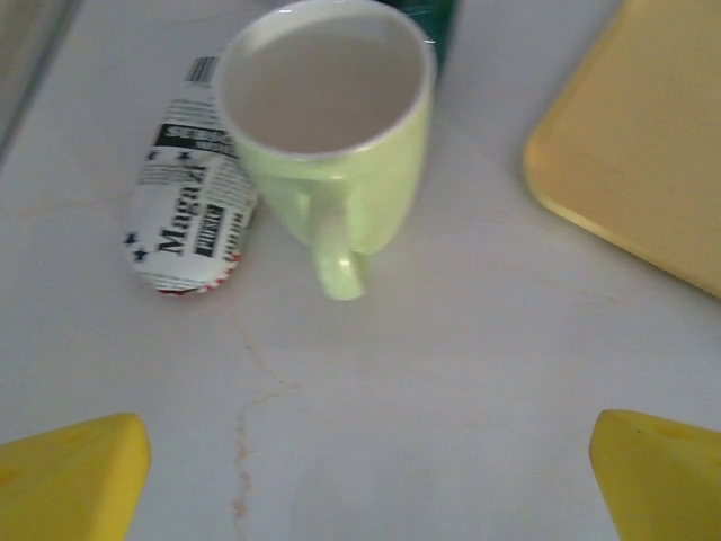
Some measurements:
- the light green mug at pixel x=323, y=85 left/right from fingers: left 0.7 inches
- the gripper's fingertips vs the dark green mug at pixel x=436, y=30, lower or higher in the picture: lower
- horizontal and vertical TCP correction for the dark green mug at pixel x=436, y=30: right 1.4 inches, then up 3.3 inches
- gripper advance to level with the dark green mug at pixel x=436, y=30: 7.6 inches
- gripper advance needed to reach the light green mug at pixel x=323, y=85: 5.2 inches
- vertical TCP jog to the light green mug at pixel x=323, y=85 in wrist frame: up 2.4 inches
